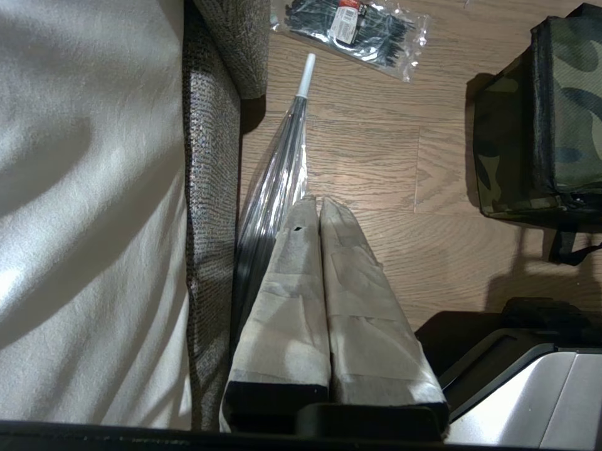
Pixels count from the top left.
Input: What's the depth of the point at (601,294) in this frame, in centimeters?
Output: 64.2 centimeters
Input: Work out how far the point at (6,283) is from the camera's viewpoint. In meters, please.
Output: 0.111 meters
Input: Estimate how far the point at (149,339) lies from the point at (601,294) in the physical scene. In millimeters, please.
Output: 690 millimeters
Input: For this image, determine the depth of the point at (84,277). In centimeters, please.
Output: 15.2 centimeters
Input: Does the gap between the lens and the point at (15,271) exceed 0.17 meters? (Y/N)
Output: N
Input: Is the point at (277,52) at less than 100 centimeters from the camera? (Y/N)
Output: Y
